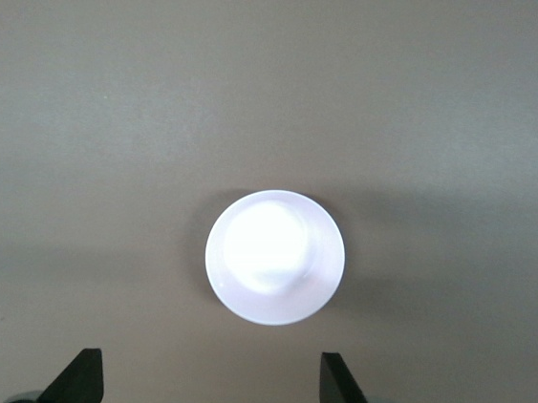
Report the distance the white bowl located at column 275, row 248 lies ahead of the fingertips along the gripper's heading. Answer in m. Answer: 0.200 m
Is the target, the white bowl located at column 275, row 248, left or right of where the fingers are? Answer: right
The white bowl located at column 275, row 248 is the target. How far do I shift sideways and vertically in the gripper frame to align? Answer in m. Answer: 0.049 m to the right / 0.030 m up
